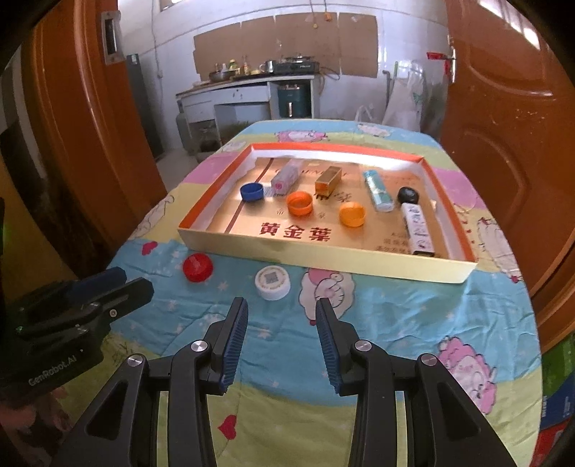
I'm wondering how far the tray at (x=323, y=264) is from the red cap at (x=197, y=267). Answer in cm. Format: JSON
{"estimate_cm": 11.9}
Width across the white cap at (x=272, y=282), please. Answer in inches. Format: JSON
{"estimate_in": 1.1}
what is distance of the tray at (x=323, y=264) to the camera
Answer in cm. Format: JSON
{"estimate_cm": 19.3}
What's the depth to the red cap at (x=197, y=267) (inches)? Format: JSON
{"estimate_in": 7.9}
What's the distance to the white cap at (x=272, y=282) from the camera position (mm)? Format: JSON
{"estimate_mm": 183}
